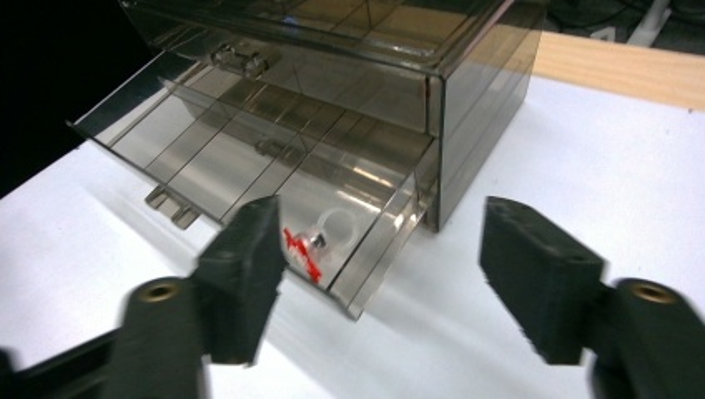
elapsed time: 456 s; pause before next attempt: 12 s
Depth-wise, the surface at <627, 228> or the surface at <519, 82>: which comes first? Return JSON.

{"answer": "surface at <627, 228>"}

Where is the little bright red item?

It is in the open drawer, near the front.

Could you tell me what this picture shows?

A gripper's two dark fingers are in front of a smoky see-through plastic drawer unit on a white surface, with one drawer pulled open and a few small items inside it.

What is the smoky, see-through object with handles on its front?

It is a plastic storage unit with drawers.

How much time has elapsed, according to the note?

The elapsed time is 456 s.

